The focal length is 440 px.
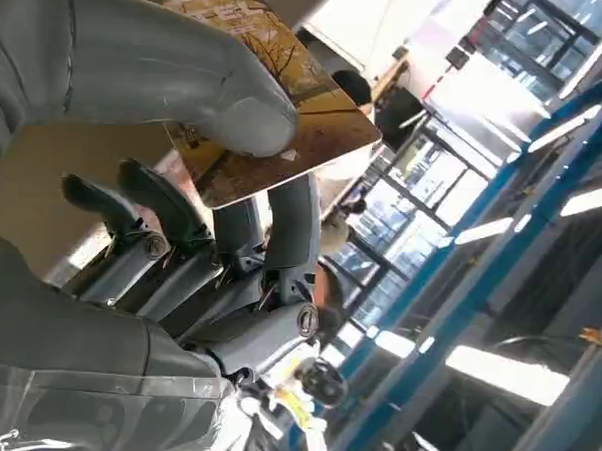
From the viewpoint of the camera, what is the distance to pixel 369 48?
2.112ft

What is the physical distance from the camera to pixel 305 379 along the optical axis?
6.494ft

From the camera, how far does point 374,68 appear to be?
2.283ft

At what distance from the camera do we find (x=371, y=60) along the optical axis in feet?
2.186

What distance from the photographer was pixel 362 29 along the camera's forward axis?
0.625 m

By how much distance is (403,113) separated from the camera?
8.886ft
